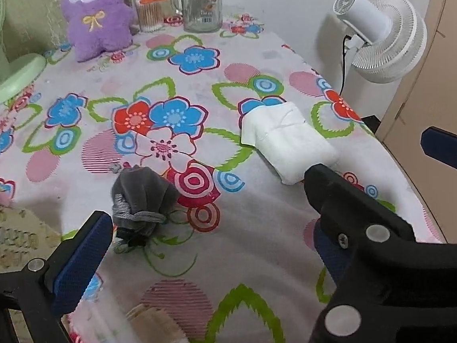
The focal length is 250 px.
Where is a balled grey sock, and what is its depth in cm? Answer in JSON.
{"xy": [141, 195], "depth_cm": 17.8}
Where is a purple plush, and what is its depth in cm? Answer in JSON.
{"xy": [97, 8], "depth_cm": 36.5}
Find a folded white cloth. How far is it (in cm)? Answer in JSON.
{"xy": [289, 139], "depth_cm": 23.0}
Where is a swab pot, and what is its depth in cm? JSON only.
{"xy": [149, 12], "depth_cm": 44.1}
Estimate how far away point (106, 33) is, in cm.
39.1
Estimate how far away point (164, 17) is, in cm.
48.6
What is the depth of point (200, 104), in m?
0.30
